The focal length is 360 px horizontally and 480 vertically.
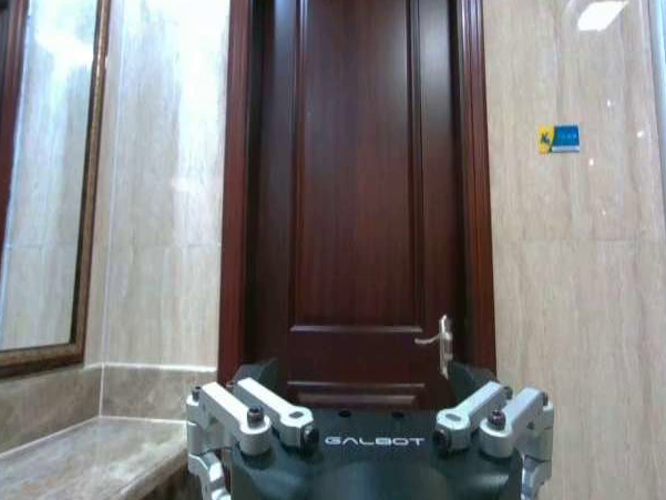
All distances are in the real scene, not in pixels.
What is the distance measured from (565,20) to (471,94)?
0.37 m

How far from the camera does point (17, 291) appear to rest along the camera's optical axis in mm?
1220

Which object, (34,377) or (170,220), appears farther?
(170,220)

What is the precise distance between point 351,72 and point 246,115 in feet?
1.31

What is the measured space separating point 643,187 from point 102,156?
5.687ft

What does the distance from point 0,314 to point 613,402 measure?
75.00 inches

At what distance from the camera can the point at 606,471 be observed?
988mm

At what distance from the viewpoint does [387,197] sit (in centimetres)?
124.6

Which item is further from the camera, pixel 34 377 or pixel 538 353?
pixel 538 353

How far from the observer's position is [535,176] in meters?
1.11

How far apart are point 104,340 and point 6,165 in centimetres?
58.4

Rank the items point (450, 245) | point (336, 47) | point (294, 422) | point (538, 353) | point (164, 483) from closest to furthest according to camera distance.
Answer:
1. point (294, 422)
2. point (164, 483)
3. point (538, 353)
4. point (450, 245)
5. point (336, 47)

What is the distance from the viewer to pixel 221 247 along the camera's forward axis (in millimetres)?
1163

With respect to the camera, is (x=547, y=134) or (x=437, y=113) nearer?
(x=547, y=134)

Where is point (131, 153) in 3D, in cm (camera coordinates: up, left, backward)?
(24.7, 68.7, -125.5)

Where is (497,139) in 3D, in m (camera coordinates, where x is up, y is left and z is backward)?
(0.266, -0.525, -1.134)

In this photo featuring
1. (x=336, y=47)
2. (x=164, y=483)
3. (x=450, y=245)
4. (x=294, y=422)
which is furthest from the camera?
(x=336, y=47)

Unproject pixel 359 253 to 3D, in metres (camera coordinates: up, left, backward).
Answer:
(-0.008, -0.093, -1.233)

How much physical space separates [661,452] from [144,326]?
1552 millimetres

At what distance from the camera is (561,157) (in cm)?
110.5

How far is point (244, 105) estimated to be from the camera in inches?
47.67

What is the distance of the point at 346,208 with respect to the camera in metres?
1.25

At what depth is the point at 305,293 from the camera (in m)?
1.23
